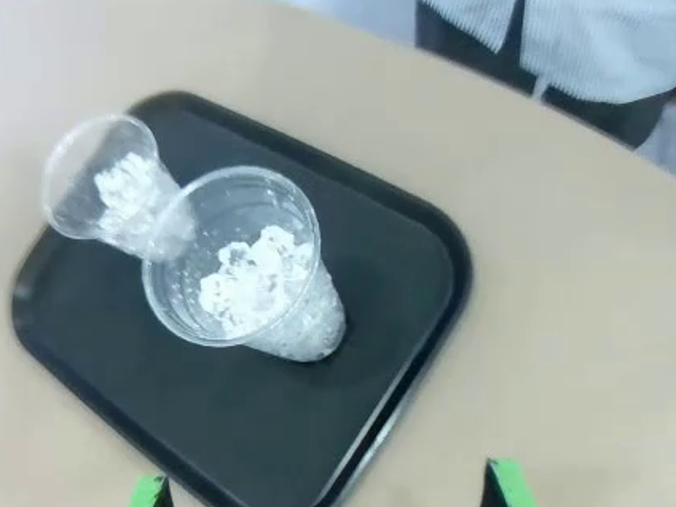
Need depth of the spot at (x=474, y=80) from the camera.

17.5 inches

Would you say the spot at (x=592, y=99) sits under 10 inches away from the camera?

nope

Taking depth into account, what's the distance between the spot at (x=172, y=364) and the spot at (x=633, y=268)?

13.6 inches

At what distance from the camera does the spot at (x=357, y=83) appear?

18.6 inches

